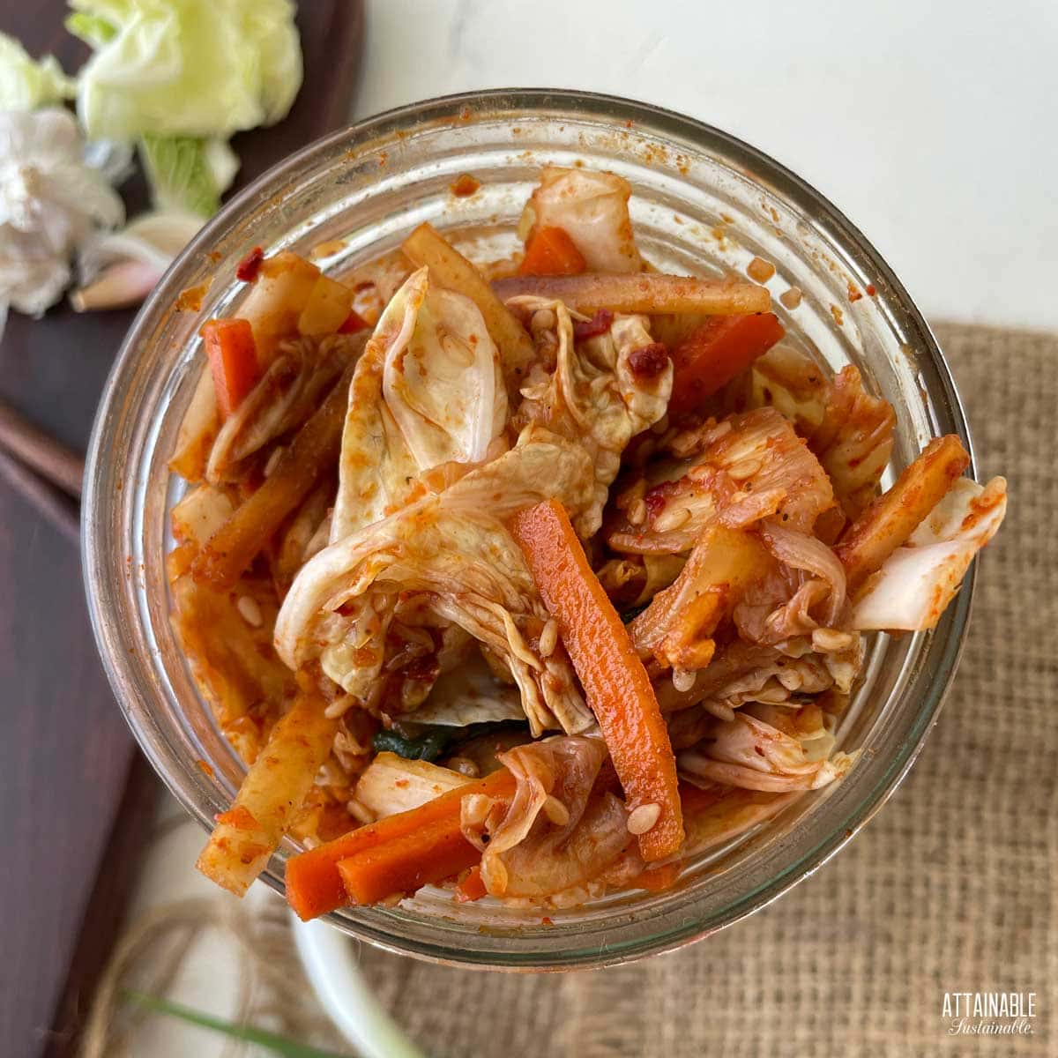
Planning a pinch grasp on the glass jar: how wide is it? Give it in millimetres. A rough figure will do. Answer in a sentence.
A gripper closing on the glass jar needs an opening of about 93 millimetres.
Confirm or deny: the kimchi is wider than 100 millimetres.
no
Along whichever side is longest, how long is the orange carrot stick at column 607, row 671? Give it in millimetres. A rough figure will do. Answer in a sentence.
The span of the orange carrot stick at column 607, row 671 along its longest direction is 34 millimetres.
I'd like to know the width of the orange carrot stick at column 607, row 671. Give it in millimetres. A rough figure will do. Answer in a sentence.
The physical width of the orange carrot stick at column 607, row 671 comes out to 6 millimetres.
